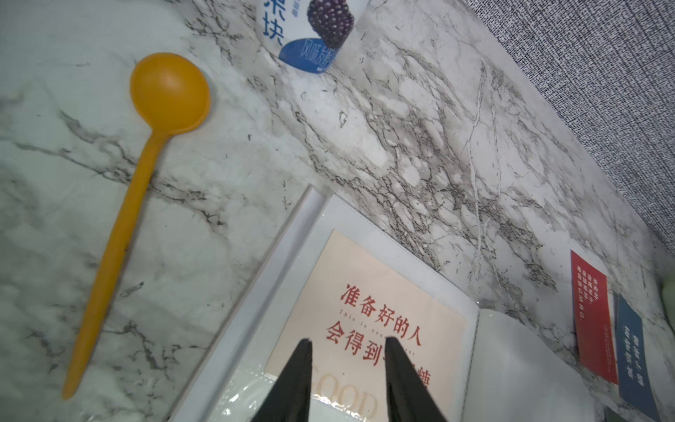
In the wrist camera image, what side-to-side and up-down translation aligns the tool tip with the orange spoon near <143, 181>?
A: right 109 millimetres and down 45 millimetres
B: right 109 millimetres and up 45 millimetres
C: left 109 millimetres and down 45 millimetres
D: left 109 millimetres and up 45 millimetres
D
Tell me the along-axis distance from the gripper's tips to the orange spoon near <143, 181>.
A: 59 millimetres
B: 29 millimetres
A
